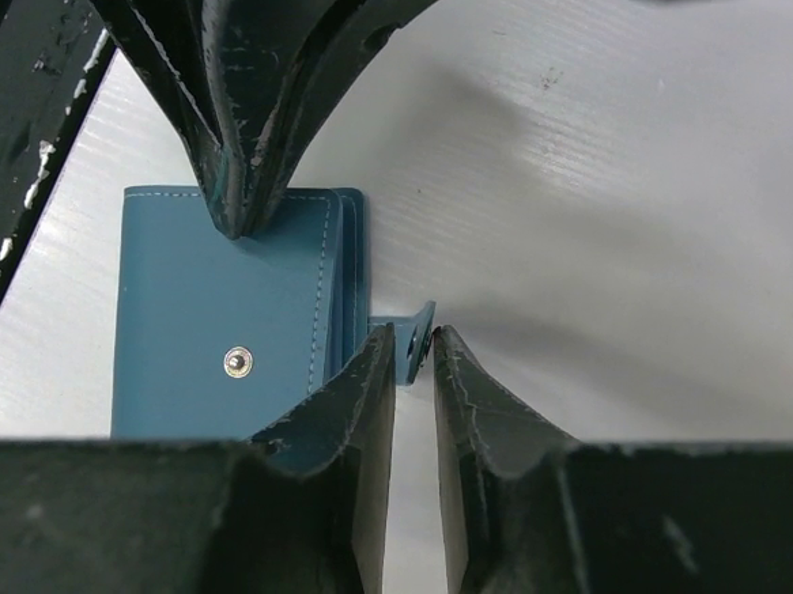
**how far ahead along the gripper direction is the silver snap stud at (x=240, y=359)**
6 mm

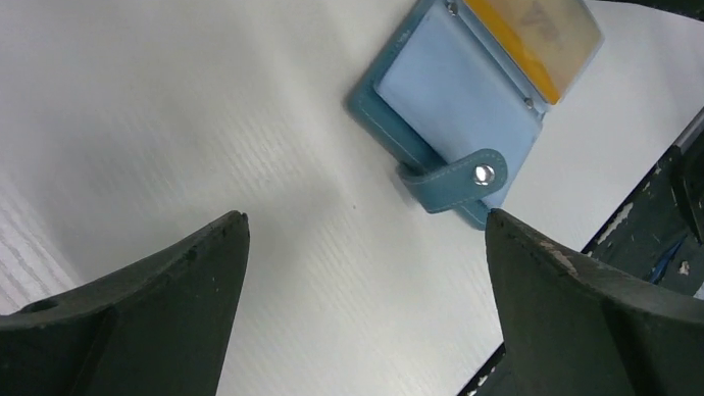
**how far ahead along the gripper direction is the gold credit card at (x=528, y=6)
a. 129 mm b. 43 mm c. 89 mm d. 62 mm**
a

